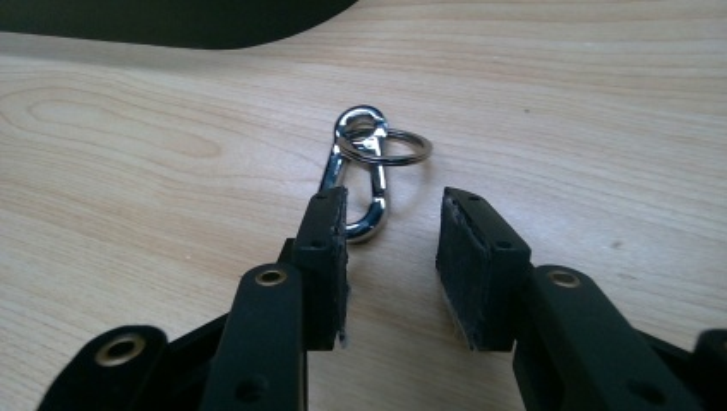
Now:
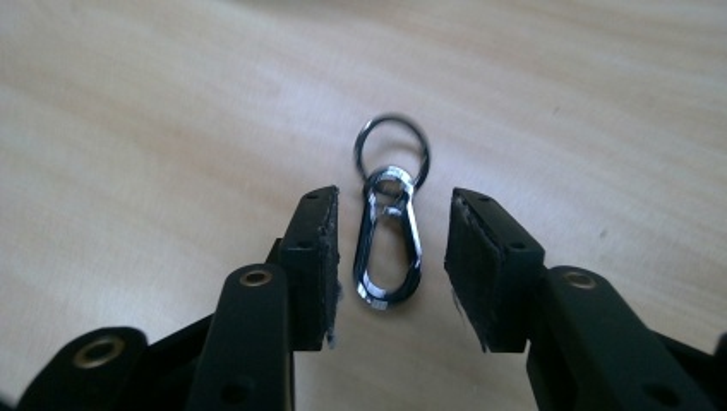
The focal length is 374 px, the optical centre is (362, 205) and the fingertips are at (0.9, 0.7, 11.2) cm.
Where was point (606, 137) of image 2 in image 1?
[592, 131]
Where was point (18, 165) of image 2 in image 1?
out of view
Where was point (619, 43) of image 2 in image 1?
[585, 30]
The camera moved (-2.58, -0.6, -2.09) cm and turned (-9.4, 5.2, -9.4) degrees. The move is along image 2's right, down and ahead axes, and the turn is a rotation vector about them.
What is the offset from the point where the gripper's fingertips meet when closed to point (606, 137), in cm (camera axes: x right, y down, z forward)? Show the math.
Match in image 1: (592, 131)
Lens distortion: small
Without the rotation = (592, 131) rotated by (9.4, -5.2, 9.4) degrees = (569, 107)
Shift in x = 569 - 606 = -37 px
Pixels from centre = 569 - 362 = 207 px
Depth = (focal length * move right - pixels from centre * move ahead) / shift = (374 * (-2.58) - 207 * (-2.09)) / (-37) = (-964.92 - (-432.63)) / (-37) = -532.29 / (-37) = 14.4 cm
Right of the camera = (x - centre x) * depth / focal length = (606 - 362) * 14.4 / 374 = 9.4 cm
Down from the camera = (y - centre y) * depth / focal length = (137 - 205) * 14.4 / 374 = -2.6 cm
Offset = (right, down, depth) - fingertips = (9.4, -2.6, 14.4) - (0.9, 0.7, 11.2) = (8.5, -3.3, 3.2) cm
Would closing now pinch that exact spot? no
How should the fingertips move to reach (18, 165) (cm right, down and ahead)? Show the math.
Match in image 1: out of view, so can't triangulate
Depth by eye: about 14.0 cm
Right of the camera = (x - centre x) * depth / focal length = (18 - 362) * 14.0 / 374 = -12.9 cm
Down from the camera = (y - centre y) * depth / focal length = (165 - 205) * 14.0 / 374 = -1.5 cm
Offset = (right, down, depth) - fingertips = (-12.9, -1.5, 14.0) - (0.9, 0.7, 11.2) = (-13.8, -2.2, 2.8) cm
Would closing now pinch that exact spot? no
